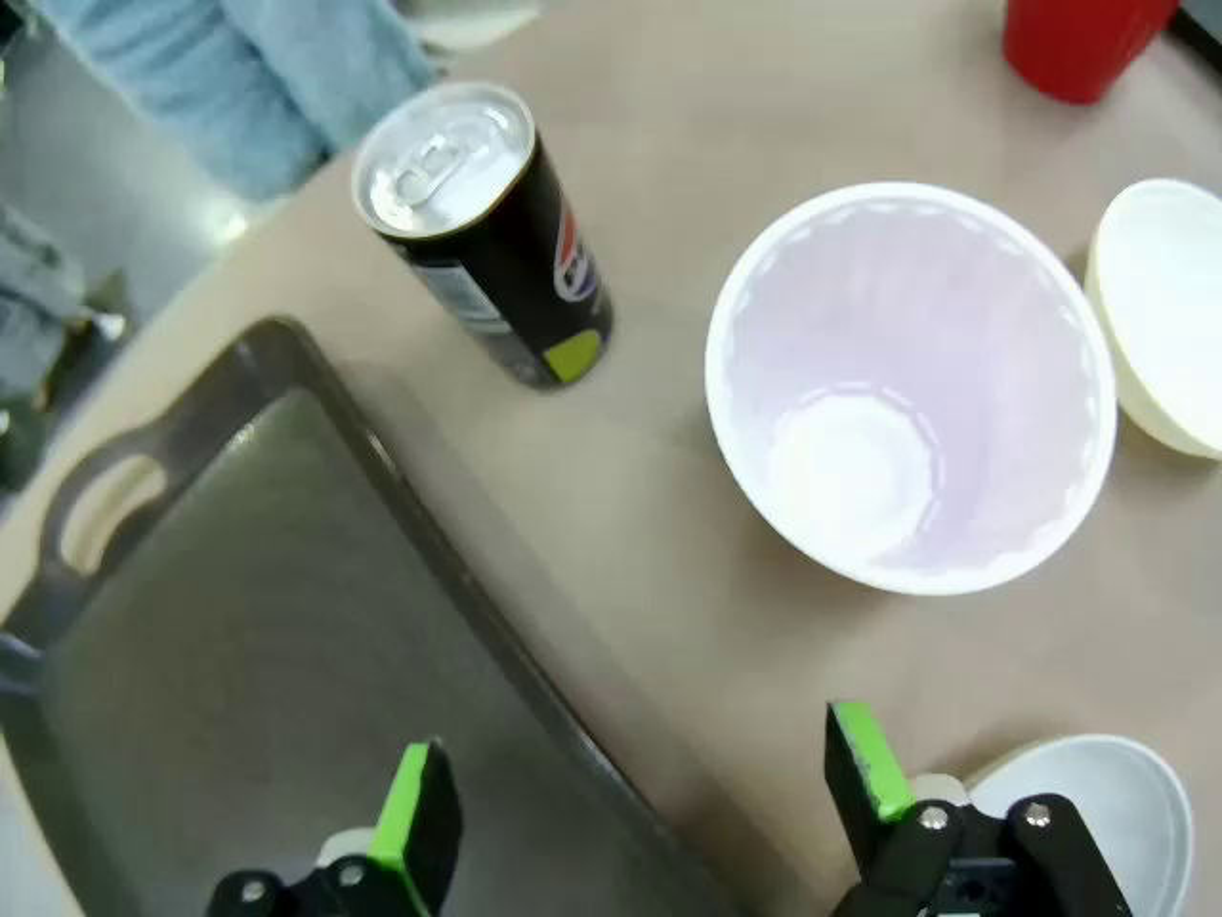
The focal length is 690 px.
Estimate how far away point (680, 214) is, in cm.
27.1
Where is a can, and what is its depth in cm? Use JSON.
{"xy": [487, 230], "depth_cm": 16.2}
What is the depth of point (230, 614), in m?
0.262
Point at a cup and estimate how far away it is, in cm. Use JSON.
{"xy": [911, 392], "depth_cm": 23.1}
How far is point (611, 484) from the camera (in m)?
0.250
